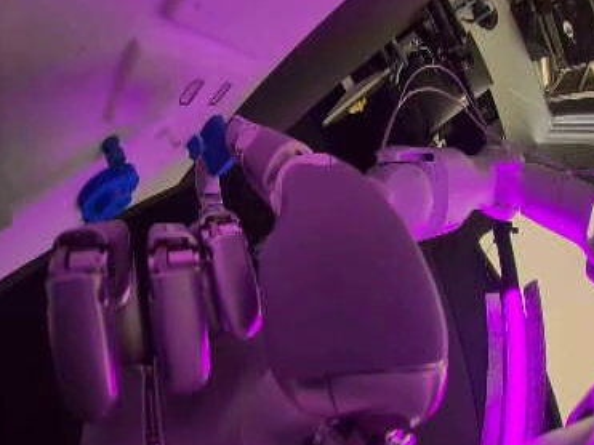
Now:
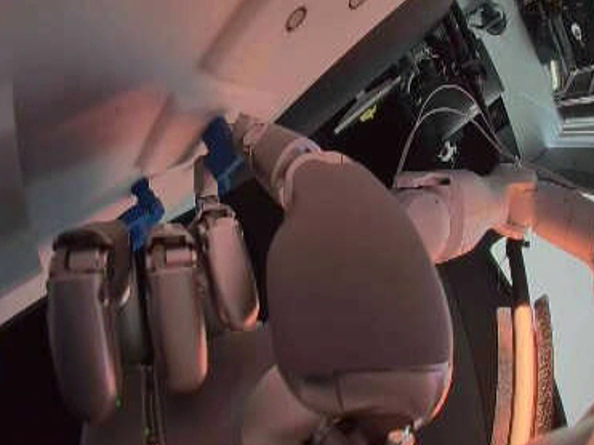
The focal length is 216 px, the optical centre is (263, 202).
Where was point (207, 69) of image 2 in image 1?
[167, 14]
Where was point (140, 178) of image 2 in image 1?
[110, 135]
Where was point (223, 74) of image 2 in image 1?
[183, 19]
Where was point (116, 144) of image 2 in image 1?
[81, 89]
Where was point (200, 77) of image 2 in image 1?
[162, 24]
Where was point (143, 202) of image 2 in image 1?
[112, 162]
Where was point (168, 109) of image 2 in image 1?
[131, 55]
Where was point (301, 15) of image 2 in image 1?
out of view
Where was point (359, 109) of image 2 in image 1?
[348, 101]
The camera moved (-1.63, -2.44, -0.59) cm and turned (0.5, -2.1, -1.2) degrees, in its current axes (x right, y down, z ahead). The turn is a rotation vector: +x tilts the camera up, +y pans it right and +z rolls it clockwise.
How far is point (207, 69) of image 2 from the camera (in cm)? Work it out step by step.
Match in image 1: (167, 14)
Lens distortion: too large to triangulate
Depth by eye: about 9.4 cm
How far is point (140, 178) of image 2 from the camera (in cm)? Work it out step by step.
Match in image 1: (110, 135)
Lens distortion: too large to triangulate
Depth by eye: about 13.9 cm
